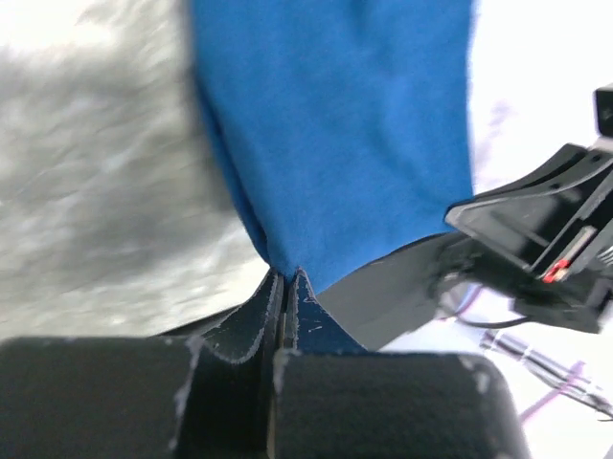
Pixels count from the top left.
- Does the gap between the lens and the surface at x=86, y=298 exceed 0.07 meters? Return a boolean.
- True
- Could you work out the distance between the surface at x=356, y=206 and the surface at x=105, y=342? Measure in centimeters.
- The vector from the surface at x=356, y=206 to the surface at x=105, y=342 has a length of 21.3 centimeters.
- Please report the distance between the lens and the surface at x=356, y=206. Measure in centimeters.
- In this image, the depth of the surface at x=356, y=206 is roughly 23.9 centimeters.
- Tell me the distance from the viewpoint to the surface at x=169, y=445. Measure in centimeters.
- In camera coordinates, the surface at x=169, y=445 has a depth of 3.1 centimeters.
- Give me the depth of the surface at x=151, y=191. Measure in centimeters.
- In this image, the depth of the surface at x=151, y=191 is roughly 16.7 centimeters.
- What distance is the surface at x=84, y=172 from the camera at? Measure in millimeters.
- From the lens, the surface at x=84, y=172 is about 145 millimeters away.
